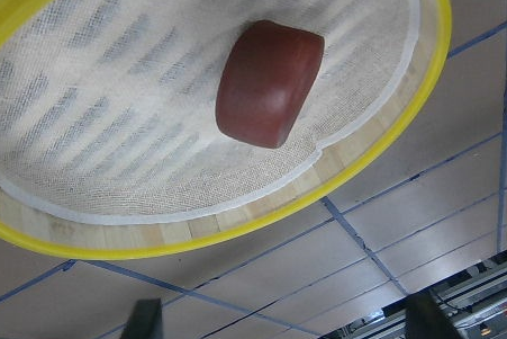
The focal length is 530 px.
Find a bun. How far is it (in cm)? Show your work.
Pixel: (269, 82)
Endpoints: (224, 68), (306, 98)
Span in pixels = sqrt((306 - 224)^2 + (98 - 68)^2) = 87 px
True span: about 4.2 cm
Depth = focal length * true span / span in pixels = 530 * 4.2 / 87 = 25.6 cm
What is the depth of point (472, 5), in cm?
45.5
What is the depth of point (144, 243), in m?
0.31
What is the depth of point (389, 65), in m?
0.27
